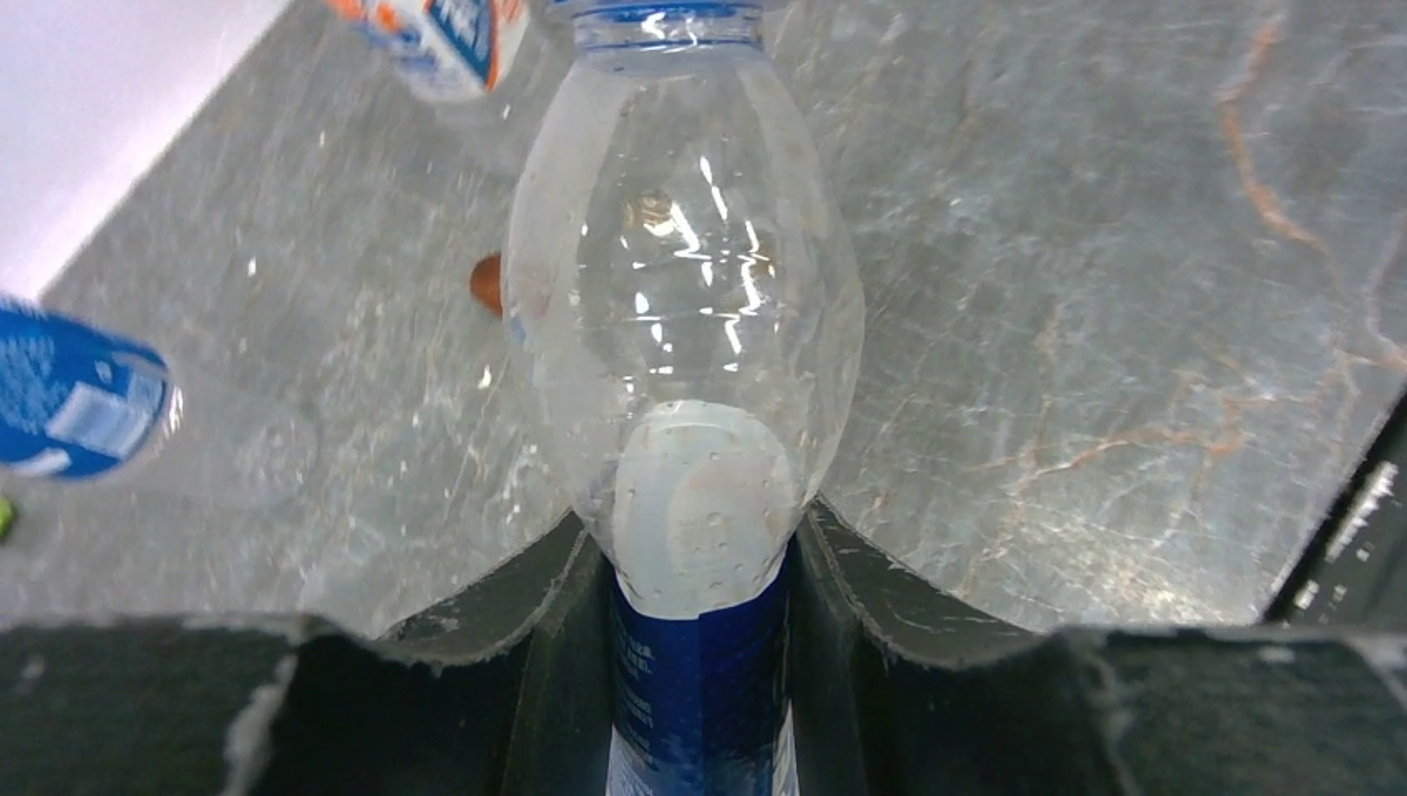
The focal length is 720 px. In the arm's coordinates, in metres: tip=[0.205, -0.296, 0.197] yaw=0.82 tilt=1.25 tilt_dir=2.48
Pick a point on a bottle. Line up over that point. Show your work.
Bottle: pixel (110, 422)
Going straight down, the gripper lands at: (705, 489)
Gap right in the image ≈ -0.272 m
Gap up in the image ≈ 0.060 m
Image right, in the arm's axes = (cos(yaw), sin(yaw)) = (cos(0.82), sin(0.82)) = (0.682, 0.731)
Image up, in the arm's axes = (-sin(yaw), cos(yaw)) = (-0.731, 0.682)
Move = gap right · image right + gap up · image up = -0.272 · (0.682, 0.731) + 0.060 · (-0.731, 0.682) = (-0.229, -0.158) m
Goal = tip + move = (0.205, -0.296) + (-0.229, -0.158) = (-0.024, -0.454) m
Distance to move = √((-0.229)² + (-0.158)²) = 0.278 m
Lined up before the move (within 0.02 m)? 0.278 ≥ 0.02, so no
